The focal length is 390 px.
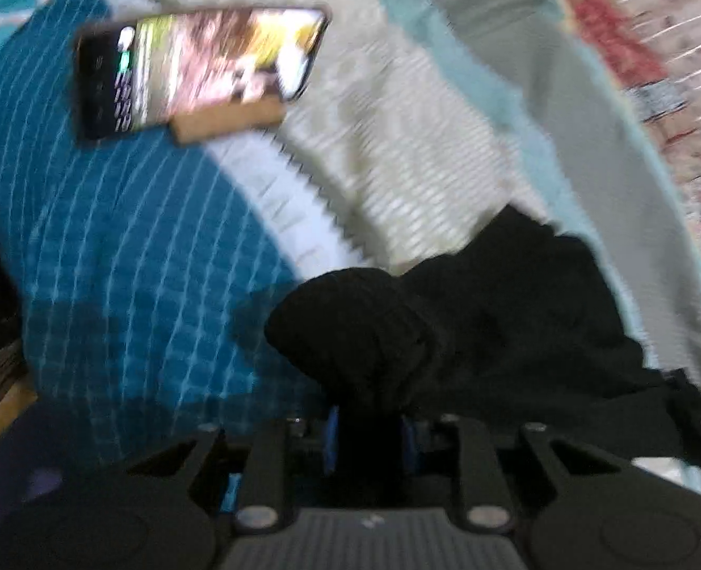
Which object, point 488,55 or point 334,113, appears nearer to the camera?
point 334,113

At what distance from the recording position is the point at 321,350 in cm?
15.0

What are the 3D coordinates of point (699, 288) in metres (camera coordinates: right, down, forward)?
(0.638, -0.007, 0.511)

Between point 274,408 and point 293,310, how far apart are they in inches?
2.24

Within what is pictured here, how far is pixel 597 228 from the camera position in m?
0.476

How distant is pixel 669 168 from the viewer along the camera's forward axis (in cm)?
66.8

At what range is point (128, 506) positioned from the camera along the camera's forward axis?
0.055 metres

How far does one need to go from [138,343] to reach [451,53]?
1.526 feet

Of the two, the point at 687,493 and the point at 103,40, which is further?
the point at 103,40

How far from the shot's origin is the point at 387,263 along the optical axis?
242 mm

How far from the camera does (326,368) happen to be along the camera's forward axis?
0.147 meters

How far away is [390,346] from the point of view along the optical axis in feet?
0.485

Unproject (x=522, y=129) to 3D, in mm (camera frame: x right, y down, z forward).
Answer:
(211, -198, 433)

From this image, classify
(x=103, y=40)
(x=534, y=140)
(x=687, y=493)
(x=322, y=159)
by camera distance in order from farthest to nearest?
(x=534, y=140)
(x=322, y=159)
(x=103, y=40)
(x=687, y=493)

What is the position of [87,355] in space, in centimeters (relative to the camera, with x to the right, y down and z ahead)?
(-12.1, 3.0, 14.8)

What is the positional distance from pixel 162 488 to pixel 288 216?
0.583 feet

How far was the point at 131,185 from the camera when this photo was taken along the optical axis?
0.184 meters

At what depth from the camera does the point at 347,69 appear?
310 mm

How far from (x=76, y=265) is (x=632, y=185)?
70.5 cm

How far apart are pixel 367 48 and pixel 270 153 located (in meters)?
0.193

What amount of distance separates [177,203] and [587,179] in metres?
0.535

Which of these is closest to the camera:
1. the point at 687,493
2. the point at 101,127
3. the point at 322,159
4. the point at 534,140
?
the point at 687,493

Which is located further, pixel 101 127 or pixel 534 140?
pixel 534 140
